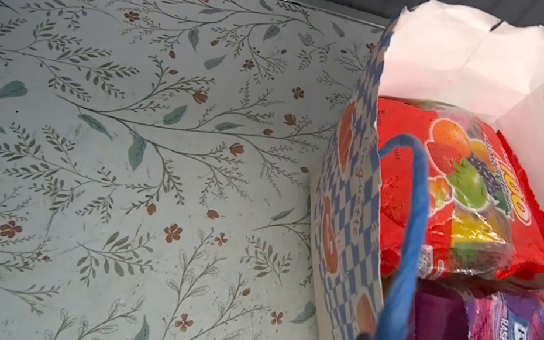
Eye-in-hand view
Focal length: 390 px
the surface at <306, 0> depth from viewpoint:
0.579 meters
distance camera to the surface at <73, 251>:
0.420 meters
measured depth of the surface at <464, 252>:
0.244 meters
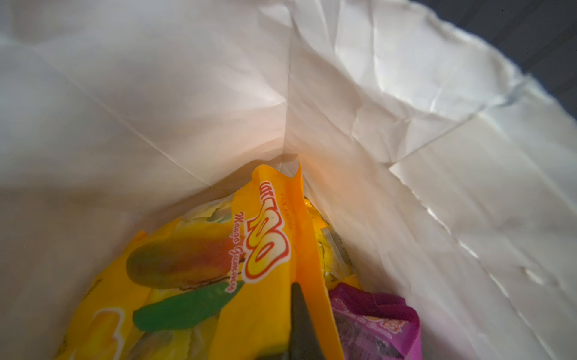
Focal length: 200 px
the surface at <128, 72> depth from viewpoint:
0.067 meters
distance camera to the surface at <348, 319>:
0.139 meters
measured depth of the surface at <192, 145>:
0.111 meters
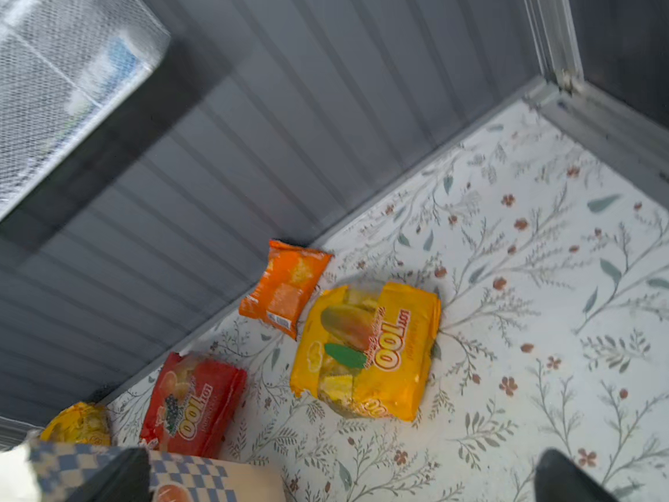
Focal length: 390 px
the surface at <542, 79> depth from viewpoint:
0.573 meters
distance camera to the surface at <607, 320>:
0.353 meters
measured depth of the surface at <219, 291>:
0.727 meters
